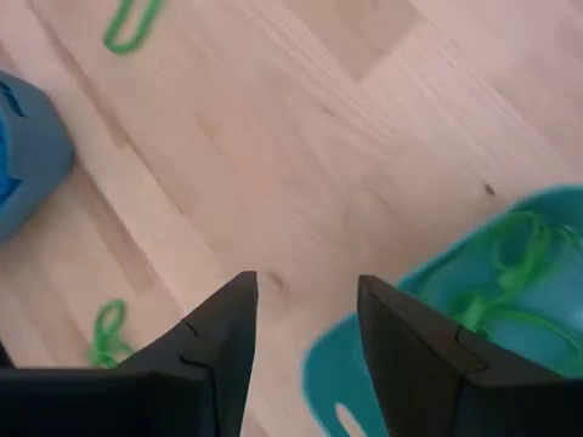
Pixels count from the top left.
- gripper cam: up or down to line up with the green basket seen at 564,328?
A. down
B. up
- A
- Side of the green basket seen at 564,328 with respect to the end effector: left or right?
A. right
B. left
- A
- Moving forward 1 inch along where it's aimed, does the hand stay short of the green basket seen at 564,328?
A. No
B. Yes
- B
